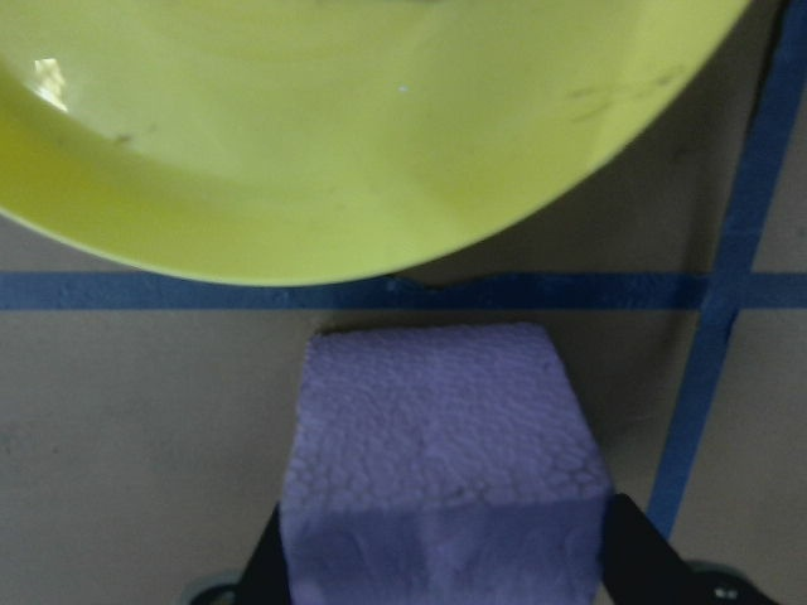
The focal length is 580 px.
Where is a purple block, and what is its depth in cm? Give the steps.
Position in the image: (447, 479)
Endpoints: (290, 464), (603, 464)
Apparent size = 603 − 290 = 313 px
Real size ≈ 5.5 cm
Depth = focal length × real size / apparent size = 580 × 5.5 / 313 = 10.2 cm
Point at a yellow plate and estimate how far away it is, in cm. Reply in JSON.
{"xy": [256, 141], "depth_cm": 12.1}
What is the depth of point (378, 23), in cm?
11.4
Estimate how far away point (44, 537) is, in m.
0.173
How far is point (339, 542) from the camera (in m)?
0.098
